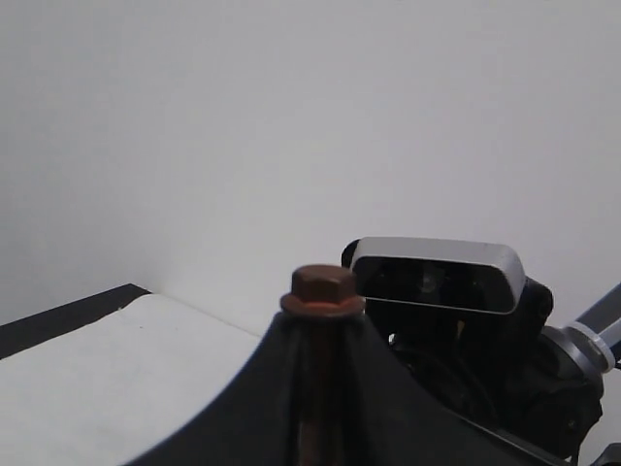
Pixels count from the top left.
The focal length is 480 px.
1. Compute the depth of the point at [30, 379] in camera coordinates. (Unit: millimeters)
The point at [30, 379] sits about 545 millimeters away.
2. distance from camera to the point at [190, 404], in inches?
Depth: 23 inches.
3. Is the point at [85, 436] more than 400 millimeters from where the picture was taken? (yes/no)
Yes
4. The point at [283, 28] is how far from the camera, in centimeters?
66 centimeters or so.
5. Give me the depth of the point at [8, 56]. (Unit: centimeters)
It's about 83 centimeters away.
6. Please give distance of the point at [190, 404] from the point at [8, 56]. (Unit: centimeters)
67 centimeters
